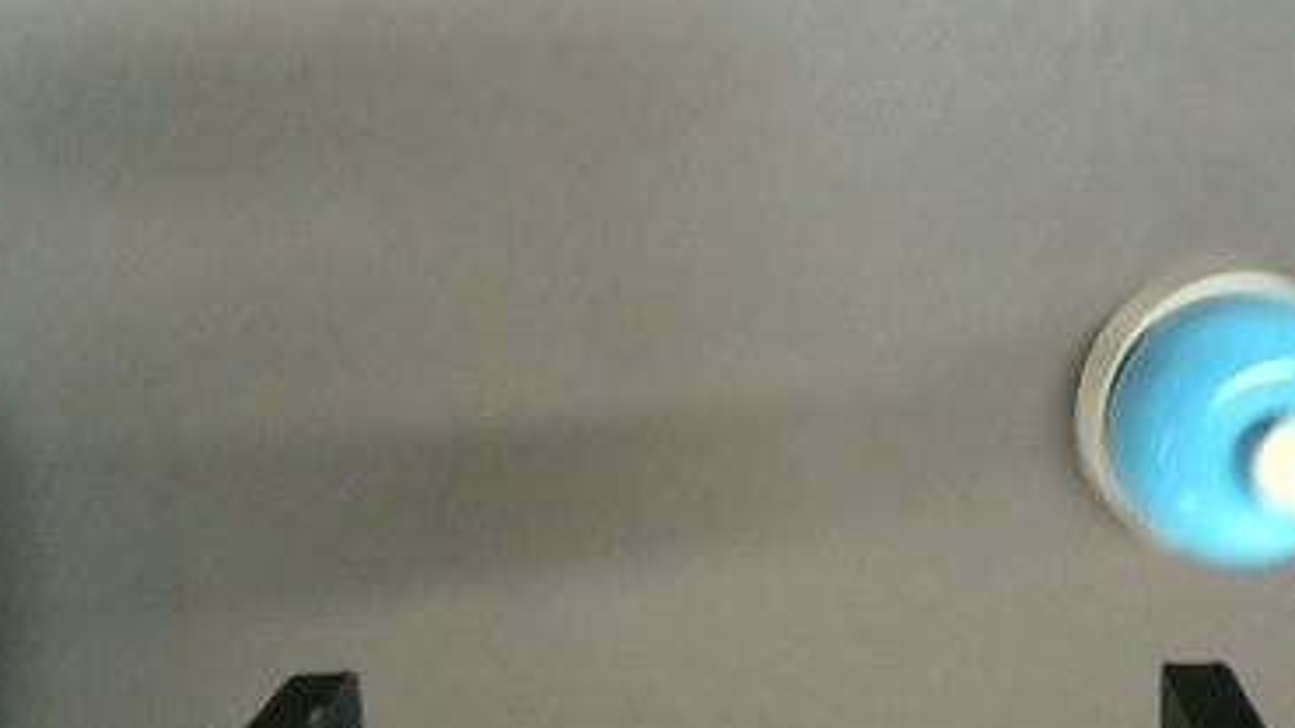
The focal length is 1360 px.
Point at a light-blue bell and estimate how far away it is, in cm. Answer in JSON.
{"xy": [1230, 393], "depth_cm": 27.4}
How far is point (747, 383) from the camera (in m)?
0.295
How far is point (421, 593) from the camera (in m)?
0.291
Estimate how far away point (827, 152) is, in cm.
29.0
